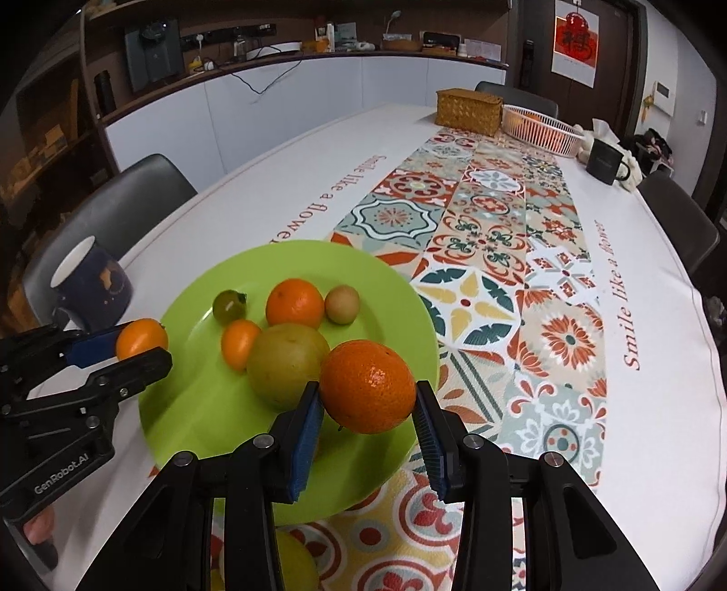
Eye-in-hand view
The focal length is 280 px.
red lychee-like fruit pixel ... No red lychee-like fruit in view
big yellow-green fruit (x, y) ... (284, 363)
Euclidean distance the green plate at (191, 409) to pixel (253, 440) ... 12.1 centimeters
